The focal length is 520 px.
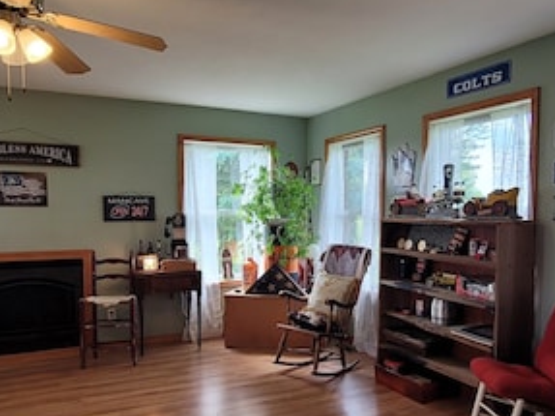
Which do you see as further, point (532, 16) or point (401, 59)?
point (401, 59)

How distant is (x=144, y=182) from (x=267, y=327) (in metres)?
1.88

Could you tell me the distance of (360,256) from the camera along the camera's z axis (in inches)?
170

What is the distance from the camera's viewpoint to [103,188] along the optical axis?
5210mm

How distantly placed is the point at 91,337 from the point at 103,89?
227 cm

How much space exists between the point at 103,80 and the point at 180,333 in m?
2.53

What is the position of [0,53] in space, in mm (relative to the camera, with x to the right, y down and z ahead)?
(-1265, -700, 2638)

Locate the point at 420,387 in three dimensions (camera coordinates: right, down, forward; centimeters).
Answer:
(100, 126, 346)

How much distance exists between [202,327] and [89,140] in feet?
7.03

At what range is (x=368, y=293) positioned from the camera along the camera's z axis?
4.77 meters

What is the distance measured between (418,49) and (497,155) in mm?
893

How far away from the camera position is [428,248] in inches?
152

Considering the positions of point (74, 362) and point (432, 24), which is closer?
point (432, 24)

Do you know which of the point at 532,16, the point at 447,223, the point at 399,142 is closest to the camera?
the point at 532,16

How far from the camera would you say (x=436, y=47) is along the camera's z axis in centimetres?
344

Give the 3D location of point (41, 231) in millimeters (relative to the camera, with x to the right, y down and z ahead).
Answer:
(-2123, 242, 5000)

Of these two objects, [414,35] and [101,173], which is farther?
[101,173]

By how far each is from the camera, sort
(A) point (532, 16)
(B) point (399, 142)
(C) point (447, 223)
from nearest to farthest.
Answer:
(A) point (532, 16), (C) point (447, 223), (B) point (399, 142)

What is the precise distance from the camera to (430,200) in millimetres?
3937

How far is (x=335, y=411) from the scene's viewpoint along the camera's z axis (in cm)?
332

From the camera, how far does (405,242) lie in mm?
4079

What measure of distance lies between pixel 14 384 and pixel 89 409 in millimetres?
994

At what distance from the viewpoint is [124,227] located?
17.3 feet
